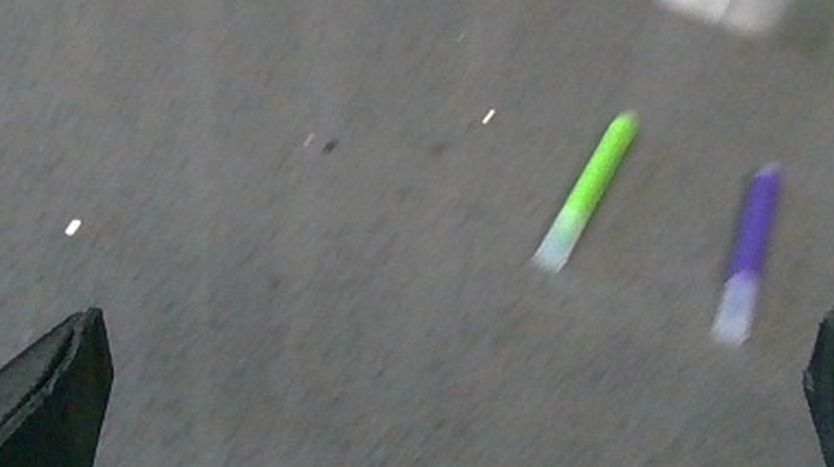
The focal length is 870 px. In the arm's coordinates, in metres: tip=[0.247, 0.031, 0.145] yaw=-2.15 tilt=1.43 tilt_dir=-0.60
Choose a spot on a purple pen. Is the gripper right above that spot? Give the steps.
Purple pen: pixel (747, 252)
Going straight down, the gripper lands: below the image
Gap right in the image: about 0.225 m
Gap up in the image: about 0.276 m
Image right, in the arm's axes = (cos(yaw), sin(yaw)) = (cos(-2.15), sin(-2.15)) = (-0.547, -0.837)
Image up, in the arm's axes = (-sin(yaw), cos(yaw)) = (0.837, -0.547)
Move = gap right * image right + gap up * image up = 0.225 * (-0.547, -0.837) + 0.276 * (0.837, -0.547) = (0.108, -0.339) m
Goal = tip + move = (0.247, 0.031) + (0.108, -0.339) = (0.355, -0.308) m
Length of the move = sqrt(0.108^2 + (-0.339)^2) = 0.356 m
Lined up (within 0.02 m)? 0.356 >= 0.02, so no
